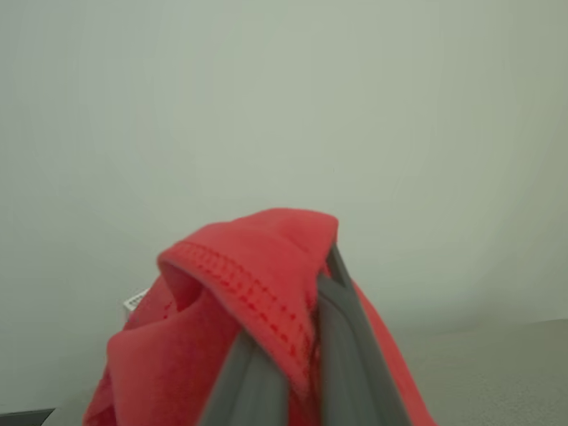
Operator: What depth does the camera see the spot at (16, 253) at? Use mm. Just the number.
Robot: 555
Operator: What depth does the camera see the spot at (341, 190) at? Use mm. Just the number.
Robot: 611
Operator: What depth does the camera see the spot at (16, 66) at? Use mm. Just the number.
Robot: 473
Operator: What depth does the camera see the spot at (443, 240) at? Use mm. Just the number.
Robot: 679
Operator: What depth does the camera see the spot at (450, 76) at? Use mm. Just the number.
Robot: 572
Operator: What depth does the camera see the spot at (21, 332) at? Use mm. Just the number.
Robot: 597
